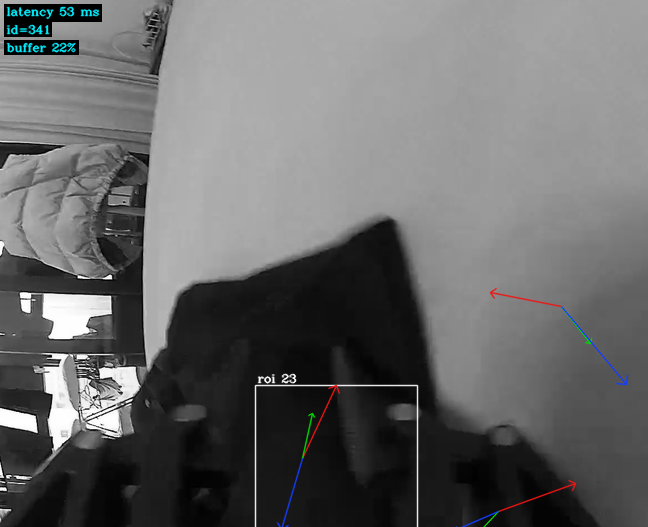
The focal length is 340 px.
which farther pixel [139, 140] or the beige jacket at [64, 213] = pixel [139, 140]
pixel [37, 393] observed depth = 182 cm
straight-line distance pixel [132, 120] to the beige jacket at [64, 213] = 86 cm
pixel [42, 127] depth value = 128 cm
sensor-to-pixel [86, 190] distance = 107 cm
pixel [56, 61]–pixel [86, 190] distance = 119 cm
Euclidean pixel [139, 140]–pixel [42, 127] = 60 cm
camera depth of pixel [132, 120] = 160 cm
